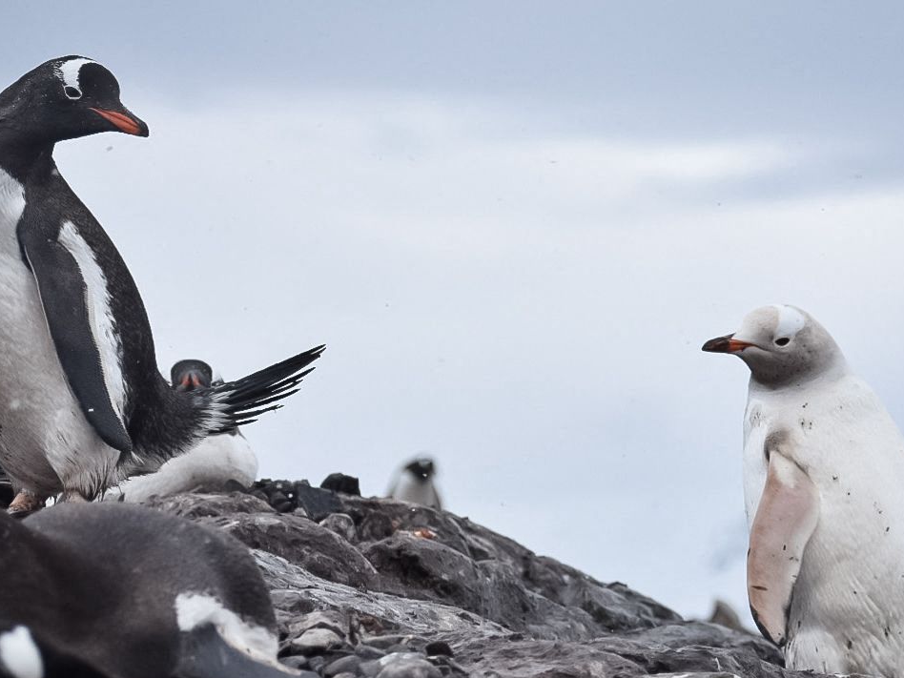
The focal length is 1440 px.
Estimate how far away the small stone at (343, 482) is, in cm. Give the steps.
Edge pixels: (320, 484), (360, 491)
Real span ≈ 21.4 cm
Apparent span = √((360 - 320)² + (491 - 484)²) = 41 px
Distance from the camera = focal length · real span / apparent span = 1440 · 21.4 / 41 = 751.6 cm
